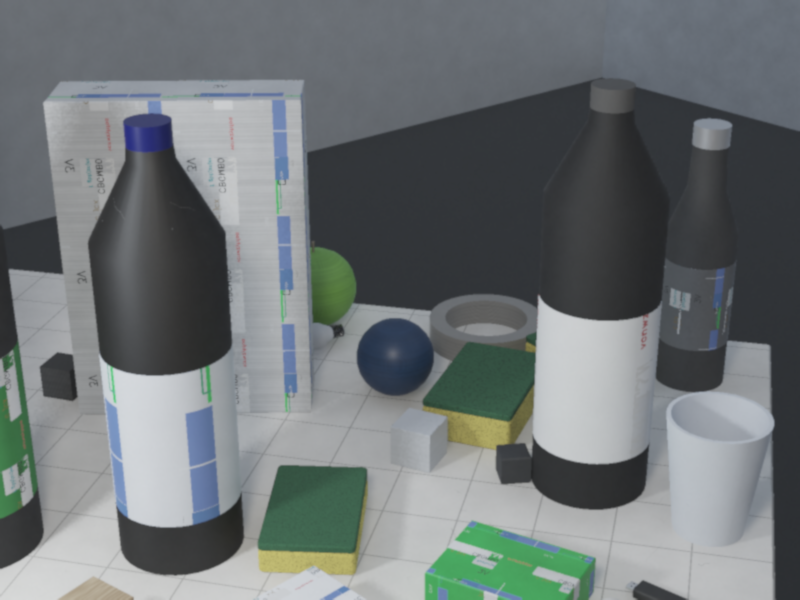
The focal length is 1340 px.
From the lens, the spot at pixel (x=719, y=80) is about 4.61 meters away.
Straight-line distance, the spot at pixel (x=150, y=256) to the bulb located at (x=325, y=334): 0.41 meters.
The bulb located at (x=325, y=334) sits 1.23 meters from the camera.
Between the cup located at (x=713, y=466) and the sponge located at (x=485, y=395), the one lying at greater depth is the sponge.
